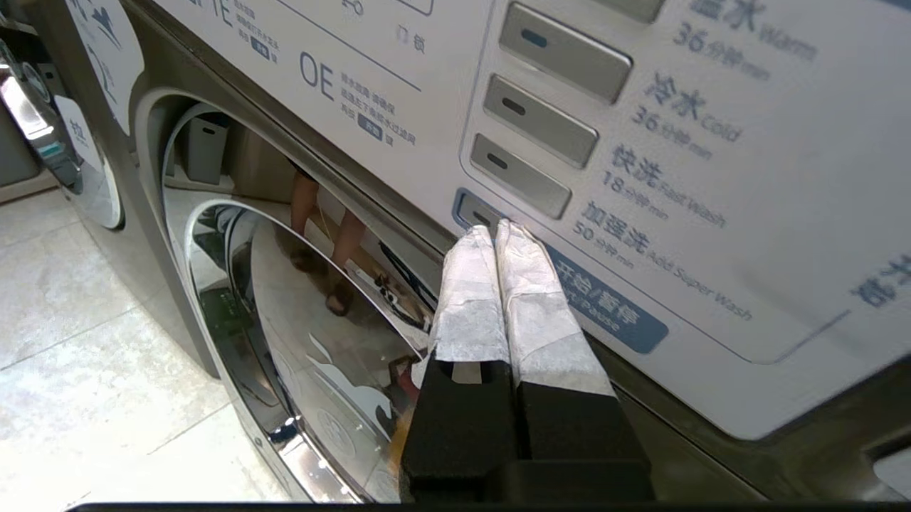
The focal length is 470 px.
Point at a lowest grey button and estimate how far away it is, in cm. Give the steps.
Location: (545, 123)
Opposite edges: (486, 92), (590, 151)
Size in pixels = √((590 − 486)² + (151 − 92)²) = 120 px
Actual size ≈ 3.0 cm
Distance = focal length × actual size ÷ size in pixels = 470 × 3.0 ÷ 120 = 11.8 cm
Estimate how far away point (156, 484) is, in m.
0.929
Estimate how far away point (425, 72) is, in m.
0.124
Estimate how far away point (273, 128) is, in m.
0.194
